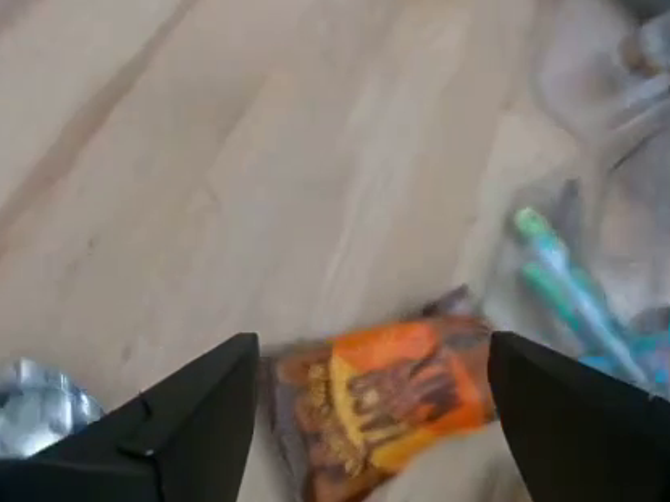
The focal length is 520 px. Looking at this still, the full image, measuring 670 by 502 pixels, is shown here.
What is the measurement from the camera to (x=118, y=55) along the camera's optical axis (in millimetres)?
223

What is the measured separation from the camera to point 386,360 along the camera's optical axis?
228 millimetres

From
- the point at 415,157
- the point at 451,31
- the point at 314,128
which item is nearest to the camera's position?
the point at 314,128

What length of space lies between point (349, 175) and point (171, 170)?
91 mm

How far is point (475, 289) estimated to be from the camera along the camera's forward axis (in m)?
0.294

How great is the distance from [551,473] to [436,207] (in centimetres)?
22.3

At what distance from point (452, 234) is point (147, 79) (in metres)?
0.176

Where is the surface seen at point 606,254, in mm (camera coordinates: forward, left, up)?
(367, -189, -2)

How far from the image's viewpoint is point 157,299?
0.671 ft

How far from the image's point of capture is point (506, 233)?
12.60 inches

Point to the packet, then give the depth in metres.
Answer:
(380, 401), 0.222 metres

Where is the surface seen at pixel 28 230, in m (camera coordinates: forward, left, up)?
(0.188, 0.113, 0.008)

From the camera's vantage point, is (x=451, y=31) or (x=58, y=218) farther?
(x=451, y=31)

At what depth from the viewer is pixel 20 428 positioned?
157 millimetres

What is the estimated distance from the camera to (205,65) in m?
0.244

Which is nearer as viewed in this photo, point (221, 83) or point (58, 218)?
point (58, 218)

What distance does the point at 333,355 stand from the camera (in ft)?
0.733

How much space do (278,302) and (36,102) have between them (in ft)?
0.413
